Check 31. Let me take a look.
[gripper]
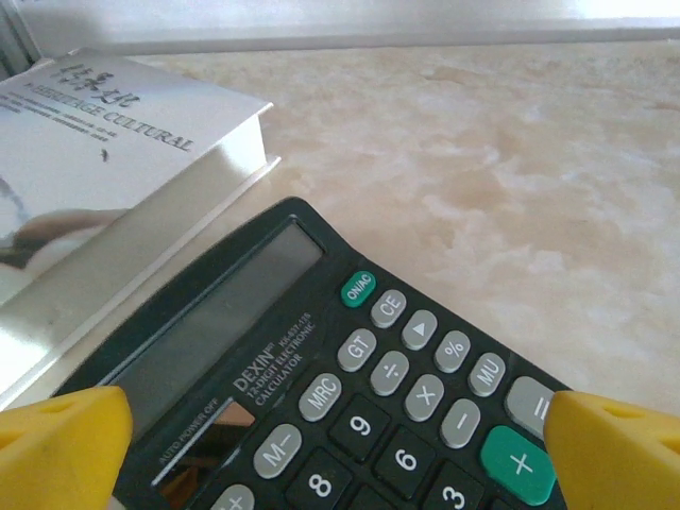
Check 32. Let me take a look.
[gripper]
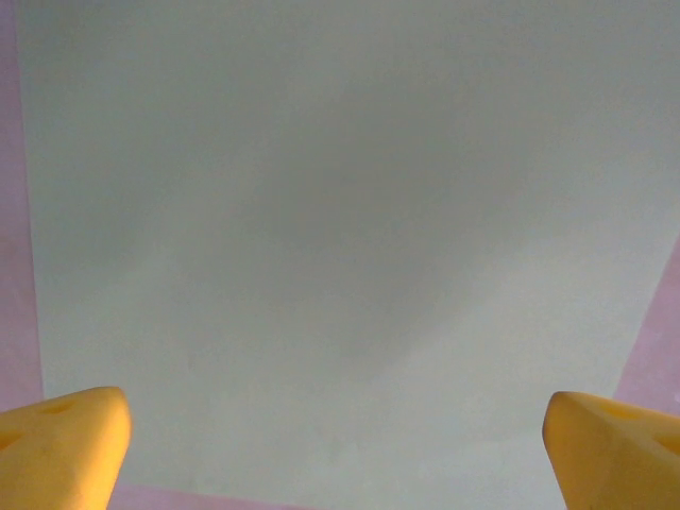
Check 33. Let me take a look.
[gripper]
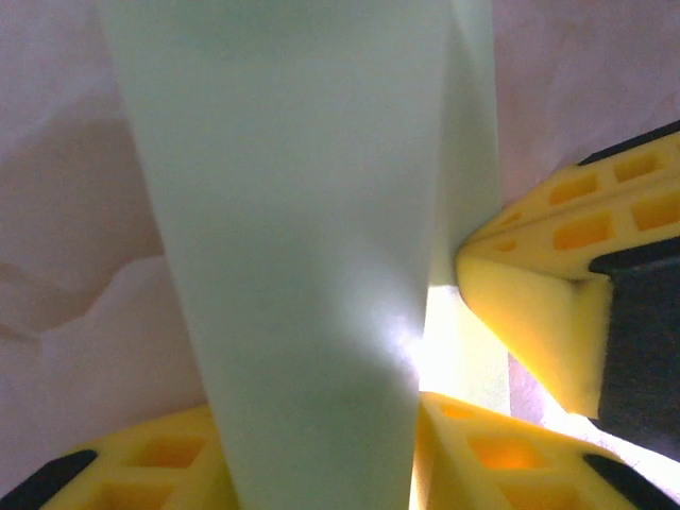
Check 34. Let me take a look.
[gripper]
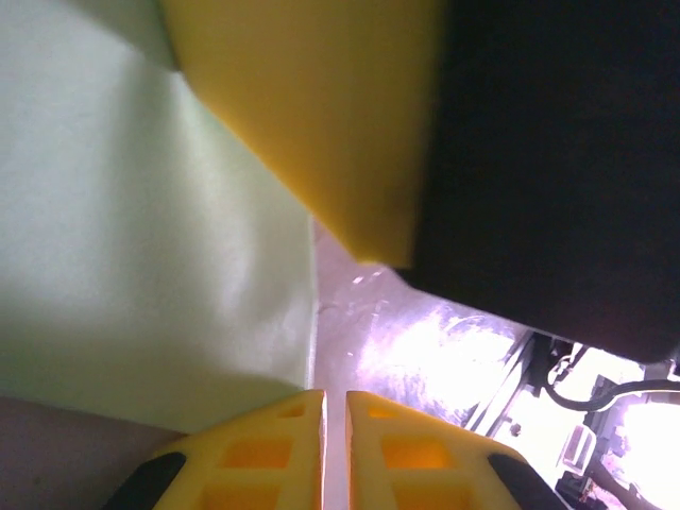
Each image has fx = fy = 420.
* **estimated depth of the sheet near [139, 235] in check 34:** 56 millimeters
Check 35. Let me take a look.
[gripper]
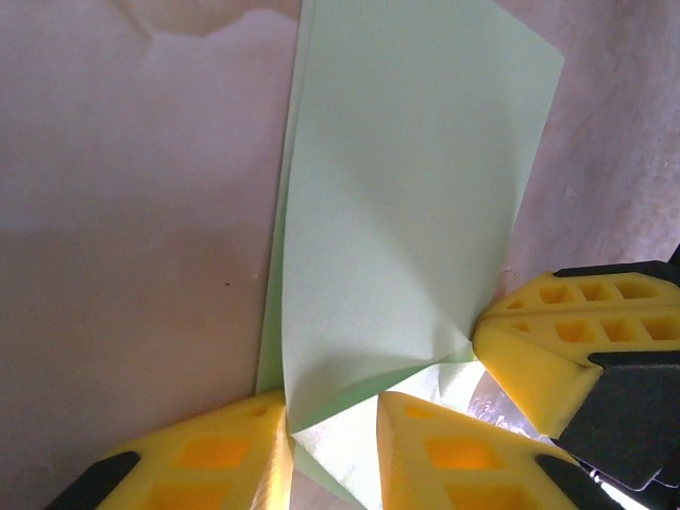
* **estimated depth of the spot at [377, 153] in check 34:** 33 millimeters
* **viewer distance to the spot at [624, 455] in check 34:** 716 millimeters
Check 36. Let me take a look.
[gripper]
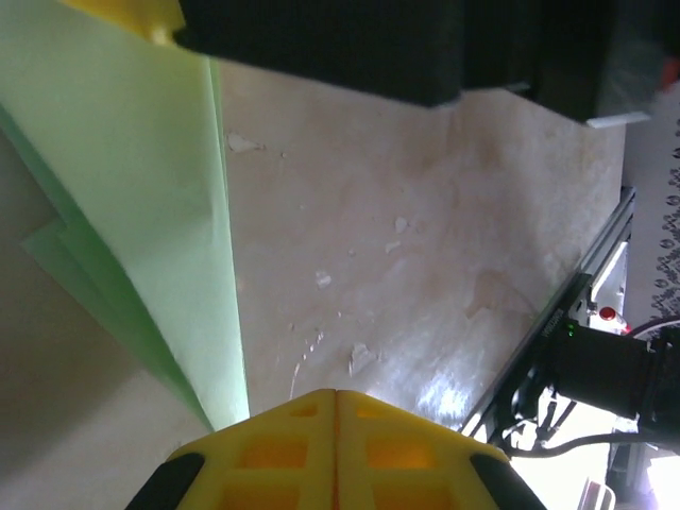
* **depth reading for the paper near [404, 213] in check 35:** 102 millimeters
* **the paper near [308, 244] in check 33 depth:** 54 millimeters
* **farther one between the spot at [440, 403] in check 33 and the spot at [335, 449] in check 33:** The spot at [440, 403] in check 33
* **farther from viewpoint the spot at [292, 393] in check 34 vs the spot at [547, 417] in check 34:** The spot at [547, 417] in check 34
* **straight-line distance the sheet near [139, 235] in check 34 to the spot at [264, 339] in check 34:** 33 millimeters
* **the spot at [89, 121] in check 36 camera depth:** 88 millimeters
